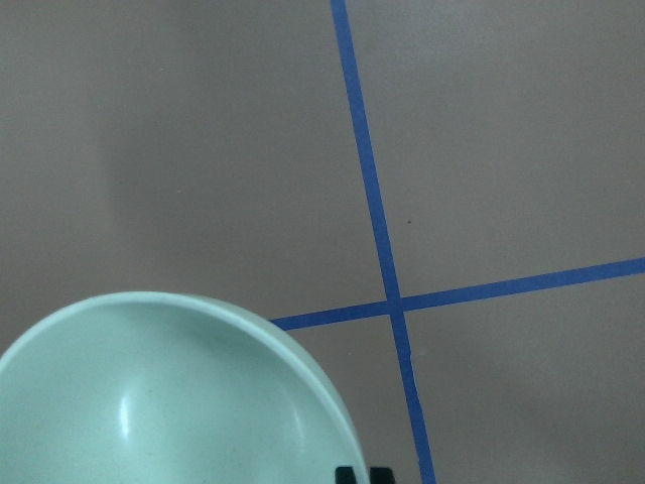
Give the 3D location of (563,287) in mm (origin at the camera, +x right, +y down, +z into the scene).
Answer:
(162, 32, 313)

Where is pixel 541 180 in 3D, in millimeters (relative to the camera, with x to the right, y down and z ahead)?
(146, -40, 311)

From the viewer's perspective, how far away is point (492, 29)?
307 millimetres

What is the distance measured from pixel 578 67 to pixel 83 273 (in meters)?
0.393

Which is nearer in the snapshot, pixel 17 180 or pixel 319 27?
pixel 319 27

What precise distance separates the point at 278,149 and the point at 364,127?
0.210 feet

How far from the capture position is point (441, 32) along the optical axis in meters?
0.312

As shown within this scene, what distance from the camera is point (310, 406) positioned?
0.592 ft

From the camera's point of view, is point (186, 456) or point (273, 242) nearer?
point (186, 456)

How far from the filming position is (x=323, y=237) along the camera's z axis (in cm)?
33.9

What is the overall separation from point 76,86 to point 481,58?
0.303 meters

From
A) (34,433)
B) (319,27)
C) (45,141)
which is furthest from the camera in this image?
(45,141)

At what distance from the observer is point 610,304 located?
0.308m

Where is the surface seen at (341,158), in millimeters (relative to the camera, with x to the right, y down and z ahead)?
(13, -58, 332)

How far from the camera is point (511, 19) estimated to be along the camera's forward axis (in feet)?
0.999

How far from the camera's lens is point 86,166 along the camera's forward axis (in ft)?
1.205

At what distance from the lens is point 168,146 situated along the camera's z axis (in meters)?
0.354

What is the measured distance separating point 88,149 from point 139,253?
9.1 centimetres

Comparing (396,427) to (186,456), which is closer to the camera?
(186,456)

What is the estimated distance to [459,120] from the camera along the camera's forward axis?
0.316 meters

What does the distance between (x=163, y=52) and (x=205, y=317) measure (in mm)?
246

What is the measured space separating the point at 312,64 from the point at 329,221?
4.40 inches

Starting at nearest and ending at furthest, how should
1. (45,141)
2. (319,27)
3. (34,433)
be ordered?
1. (34,433)
2. (319,27)
3. (45,141)
